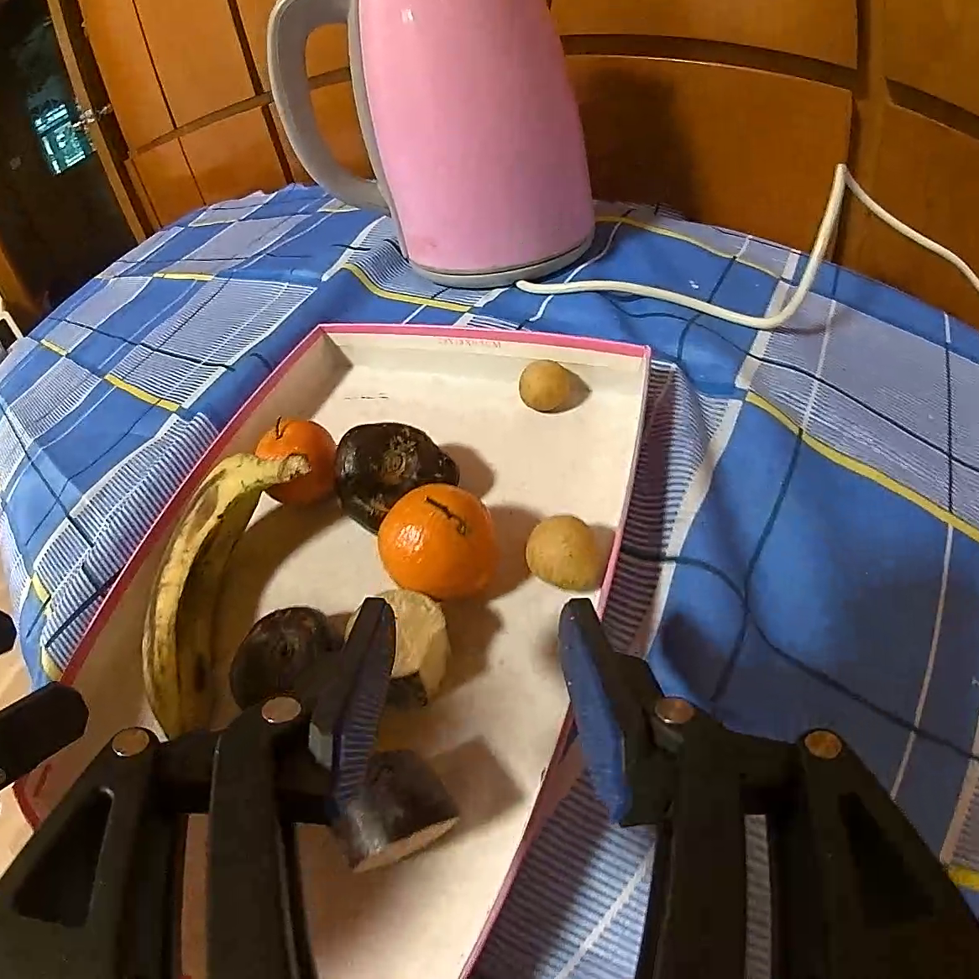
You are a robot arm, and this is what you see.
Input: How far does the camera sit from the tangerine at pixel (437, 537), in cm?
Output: 16.5 cm
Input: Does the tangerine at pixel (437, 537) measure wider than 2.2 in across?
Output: No
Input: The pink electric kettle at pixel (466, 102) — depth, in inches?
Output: 9.5 in
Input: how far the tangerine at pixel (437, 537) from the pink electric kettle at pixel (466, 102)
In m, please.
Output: 0.249 m
